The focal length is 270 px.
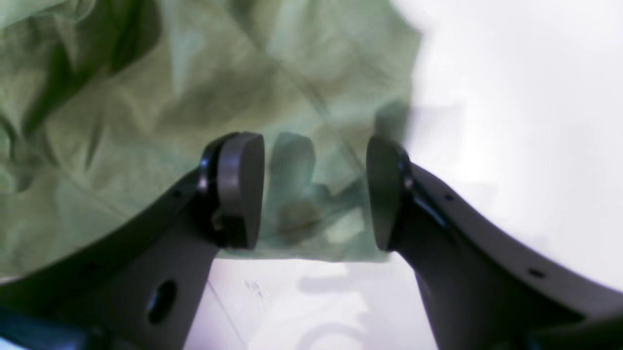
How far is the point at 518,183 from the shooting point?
5.85 inches

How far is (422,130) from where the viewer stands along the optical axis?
148 millimetres

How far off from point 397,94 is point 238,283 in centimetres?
18.2

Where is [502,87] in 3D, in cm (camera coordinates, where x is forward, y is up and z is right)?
(13.5, 4.5, 9.7)

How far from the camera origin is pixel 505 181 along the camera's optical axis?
0.149 m

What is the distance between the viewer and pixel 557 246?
154mm

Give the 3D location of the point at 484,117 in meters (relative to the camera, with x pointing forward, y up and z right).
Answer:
(0.141, 0.031, 0.091)

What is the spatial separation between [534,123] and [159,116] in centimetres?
20.8

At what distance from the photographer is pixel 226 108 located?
0.499 feet

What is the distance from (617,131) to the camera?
131 mm

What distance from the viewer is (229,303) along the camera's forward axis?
0.721 feet

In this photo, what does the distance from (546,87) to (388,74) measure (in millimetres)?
78

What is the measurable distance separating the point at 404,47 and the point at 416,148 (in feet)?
0.174

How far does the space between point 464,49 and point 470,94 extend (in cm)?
2.2

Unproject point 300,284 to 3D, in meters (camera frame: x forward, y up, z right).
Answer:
(0.204, -0.083, -0.009)

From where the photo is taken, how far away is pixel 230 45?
148 mm

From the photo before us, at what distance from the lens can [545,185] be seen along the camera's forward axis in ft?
0.479

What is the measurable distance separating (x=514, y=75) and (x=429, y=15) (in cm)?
5.2
